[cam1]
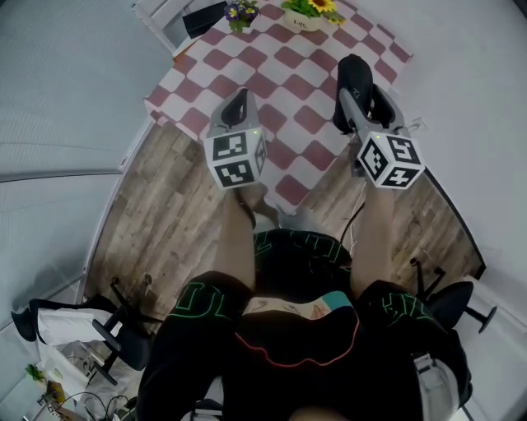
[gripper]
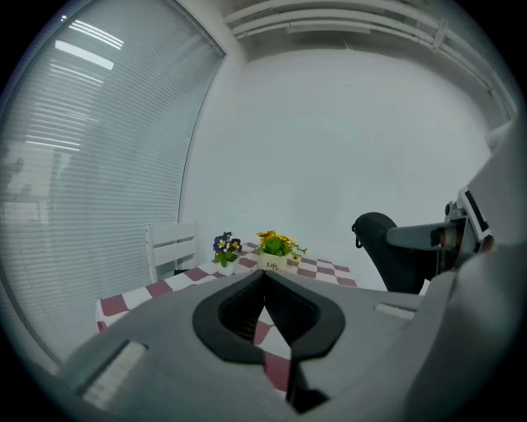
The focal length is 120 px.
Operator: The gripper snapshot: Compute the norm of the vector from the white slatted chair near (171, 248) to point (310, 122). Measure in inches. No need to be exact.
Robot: Around 47 in.
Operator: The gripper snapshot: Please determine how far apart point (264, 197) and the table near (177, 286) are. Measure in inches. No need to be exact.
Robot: Around 25 in.
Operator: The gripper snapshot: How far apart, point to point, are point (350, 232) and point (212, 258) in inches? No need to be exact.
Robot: Around 39 in.
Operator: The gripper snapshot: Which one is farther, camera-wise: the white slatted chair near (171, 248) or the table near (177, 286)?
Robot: The white slatted chair.
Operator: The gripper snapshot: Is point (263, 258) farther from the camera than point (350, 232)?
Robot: No.
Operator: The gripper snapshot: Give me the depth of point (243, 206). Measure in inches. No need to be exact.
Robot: Around 33 in.
